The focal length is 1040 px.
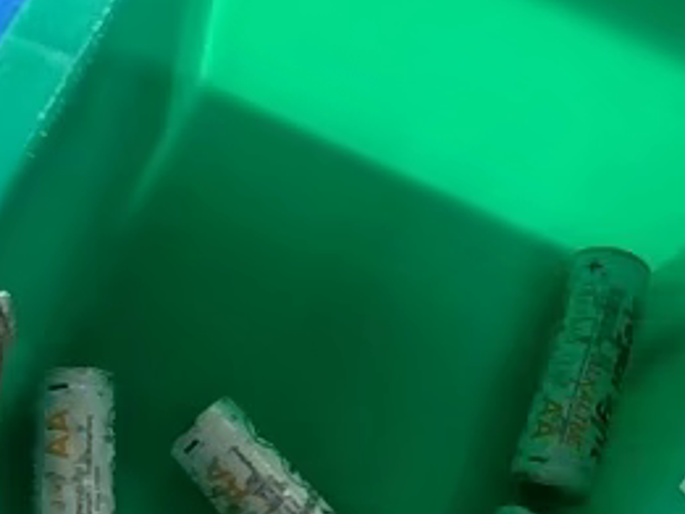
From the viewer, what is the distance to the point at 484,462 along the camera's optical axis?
8.01 inches

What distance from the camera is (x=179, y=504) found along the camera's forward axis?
184 millimetres

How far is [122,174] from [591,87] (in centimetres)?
8.4

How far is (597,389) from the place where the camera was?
0.200 m

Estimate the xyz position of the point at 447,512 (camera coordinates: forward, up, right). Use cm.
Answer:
(19.8, -4.8, 1.9)

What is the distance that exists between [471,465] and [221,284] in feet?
0.193

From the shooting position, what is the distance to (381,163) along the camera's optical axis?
22.2 cm

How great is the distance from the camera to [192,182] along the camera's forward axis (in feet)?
0.687

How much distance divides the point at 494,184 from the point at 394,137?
0.022 meters

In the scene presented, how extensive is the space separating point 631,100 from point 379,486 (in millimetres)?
82

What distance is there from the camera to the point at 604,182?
206 millimetres

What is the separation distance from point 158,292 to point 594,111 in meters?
0.087

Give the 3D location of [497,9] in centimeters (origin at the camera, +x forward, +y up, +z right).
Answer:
(18.0, 4.2, 2.6)

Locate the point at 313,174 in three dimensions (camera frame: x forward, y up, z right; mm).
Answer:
(217, 17, -6)

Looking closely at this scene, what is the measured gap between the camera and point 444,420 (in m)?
0.205

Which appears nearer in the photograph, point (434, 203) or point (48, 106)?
point (48, 106)

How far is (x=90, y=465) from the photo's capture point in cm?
17.2

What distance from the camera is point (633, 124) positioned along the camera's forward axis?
191 millimetres

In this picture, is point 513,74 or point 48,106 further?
point 513,74

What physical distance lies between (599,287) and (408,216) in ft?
0.131
